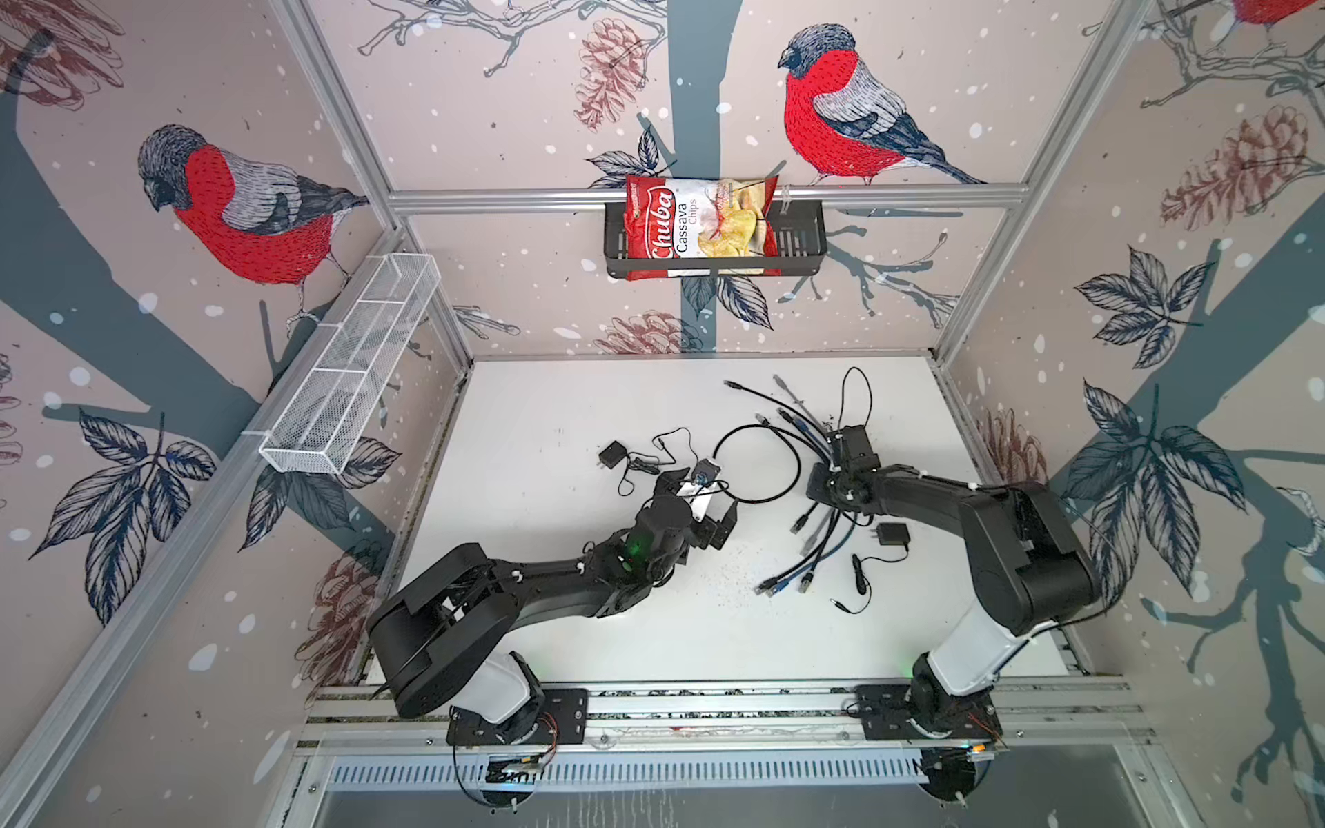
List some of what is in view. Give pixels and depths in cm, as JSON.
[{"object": "black power adapter", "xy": [612, 454], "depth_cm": 104.2}, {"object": "short black cable with plug", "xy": [862, 583], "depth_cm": 86.5}, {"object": "red cassava chips bag", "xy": [666, 217], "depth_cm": 90.9}]
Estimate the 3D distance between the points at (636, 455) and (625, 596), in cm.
43.9
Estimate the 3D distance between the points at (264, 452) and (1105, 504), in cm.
122.2
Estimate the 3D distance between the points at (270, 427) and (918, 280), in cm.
122.0
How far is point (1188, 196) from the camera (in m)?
0.662
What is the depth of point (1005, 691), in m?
0.779
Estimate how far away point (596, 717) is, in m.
0.754
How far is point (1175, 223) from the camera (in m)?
0.680
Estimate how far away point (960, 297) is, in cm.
117.5
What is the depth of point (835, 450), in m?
0.815
